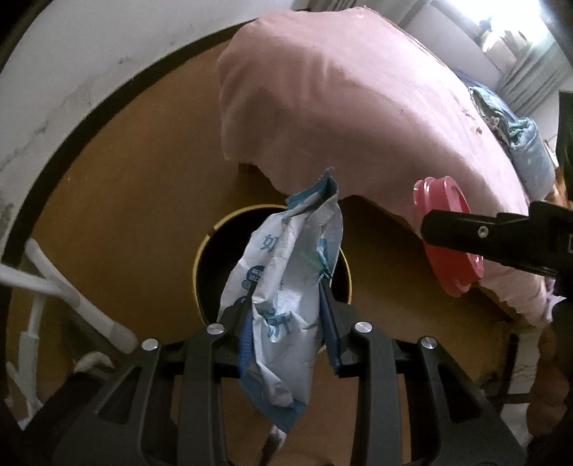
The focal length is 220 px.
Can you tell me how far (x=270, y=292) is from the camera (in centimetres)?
10.1

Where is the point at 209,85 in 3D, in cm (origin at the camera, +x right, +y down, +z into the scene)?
(-32.7, -62.5, 73.2)

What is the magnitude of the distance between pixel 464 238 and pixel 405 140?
26.2 cm

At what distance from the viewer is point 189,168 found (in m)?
0.581

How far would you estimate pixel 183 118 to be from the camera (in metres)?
0.636

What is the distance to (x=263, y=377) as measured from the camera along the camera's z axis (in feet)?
0.297

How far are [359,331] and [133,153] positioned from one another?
745mm

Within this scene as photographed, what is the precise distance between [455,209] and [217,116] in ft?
2.586

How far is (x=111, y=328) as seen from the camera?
35.6cm

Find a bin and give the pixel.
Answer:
(215, 257)

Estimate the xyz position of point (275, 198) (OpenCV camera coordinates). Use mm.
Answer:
(-33, -104, 637)

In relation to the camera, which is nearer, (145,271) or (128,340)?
(128,340)

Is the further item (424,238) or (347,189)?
(347,189)

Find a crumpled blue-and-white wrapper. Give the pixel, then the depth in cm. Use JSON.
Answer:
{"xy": [287, 287], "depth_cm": 11.3}

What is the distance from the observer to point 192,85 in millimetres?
705

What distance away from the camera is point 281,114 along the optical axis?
298mm

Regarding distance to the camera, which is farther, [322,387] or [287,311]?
[322,387]

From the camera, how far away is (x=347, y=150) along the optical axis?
1.017ft

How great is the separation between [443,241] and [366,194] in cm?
34.2
